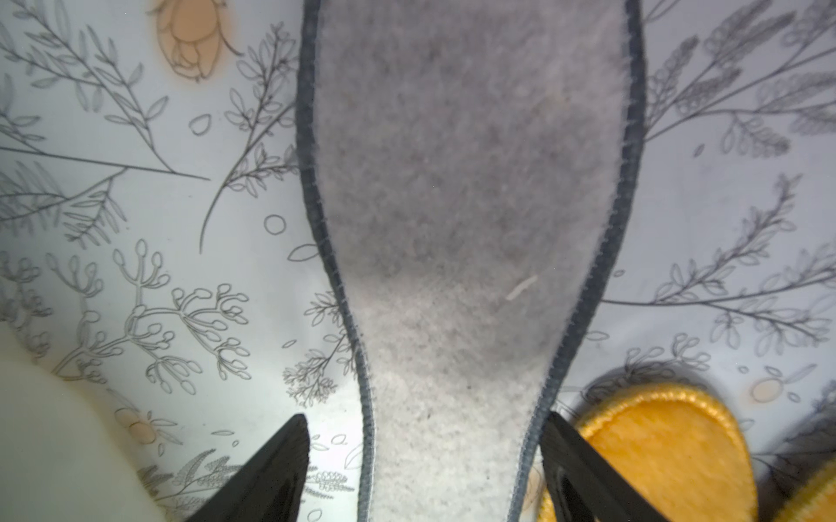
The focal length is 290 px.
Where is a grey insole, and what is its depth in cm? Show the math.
Position in the image: (470, 181)
Edge pixels: (324, 261), (614, 261)
Apparent size = 614 - 324 = 290 px
Actual size ≈ 8.5 cm
Depth = focal length · actual size / apparent size = 290 · 8.5 / 290 = 8.5 cm
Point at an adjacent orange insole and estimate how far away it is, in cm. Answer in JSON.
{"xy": [656, 452], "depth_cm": 9.3}
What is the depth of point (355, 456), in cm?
11.3
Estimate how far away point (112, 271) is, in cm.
9.7
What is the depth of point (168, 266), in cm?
9.5
